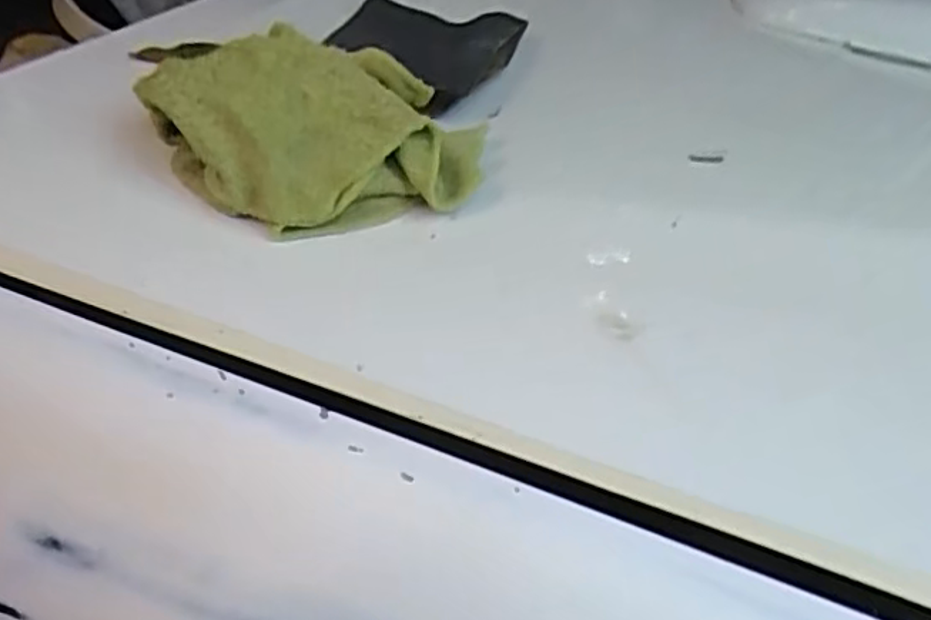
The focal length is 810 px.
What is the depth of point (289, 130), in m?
0.35
